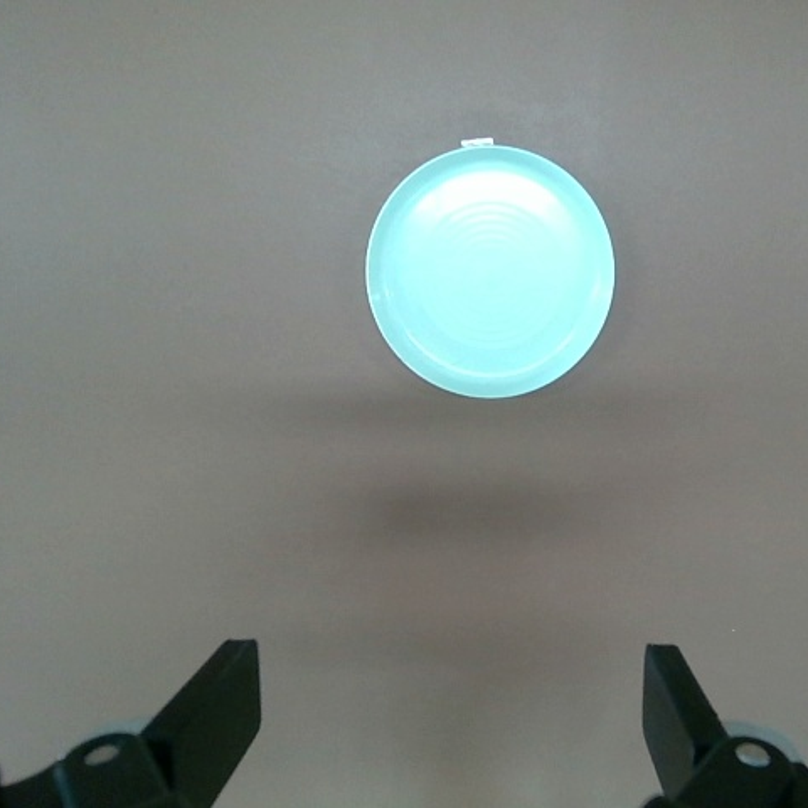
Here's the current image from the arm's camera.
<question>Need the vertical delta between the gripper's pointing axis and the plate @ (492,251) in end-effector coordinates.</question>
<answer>0.154 m up</answer>
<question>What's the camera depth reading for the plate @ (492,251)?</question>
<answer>0.495 m</answer>
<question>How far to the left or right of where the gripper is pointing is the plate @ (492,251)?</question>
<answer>0.008 m to the right</answer>
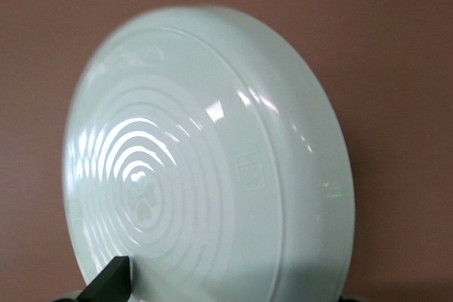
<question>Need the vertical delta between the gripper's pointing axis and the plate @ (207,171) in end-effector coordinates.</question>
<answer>0.060 m up</answer>
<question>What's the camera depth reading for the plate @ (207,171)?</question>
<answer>0.110 m</answer>
